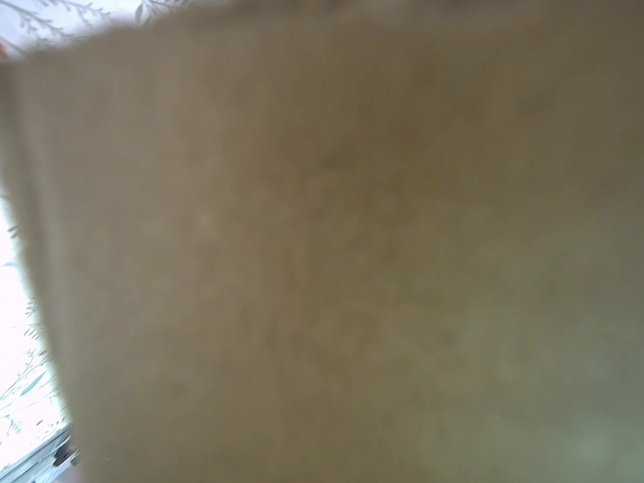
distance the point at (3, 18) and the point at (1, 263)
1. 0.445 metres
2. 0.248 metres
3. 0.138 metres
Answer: 3. 0.138 metres
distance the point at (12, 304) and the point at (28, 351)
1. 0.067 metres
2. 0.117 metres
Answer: 1. 0.067 metres
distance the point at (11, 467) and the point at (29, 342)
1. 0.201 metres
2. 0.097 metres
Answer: 1. 0.201 metres
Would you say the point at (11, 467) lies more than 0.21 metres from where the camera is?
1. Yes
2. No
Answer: 1. Yes
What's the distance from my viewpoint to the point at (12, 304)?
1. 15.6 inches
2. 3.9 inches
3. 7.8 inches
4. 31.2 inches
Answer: 3. 7.8 inches
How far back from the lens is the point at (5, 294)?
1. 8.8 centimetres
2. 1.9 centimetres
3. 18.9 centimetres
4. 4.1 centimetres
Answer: 3. 18.9 centimetres
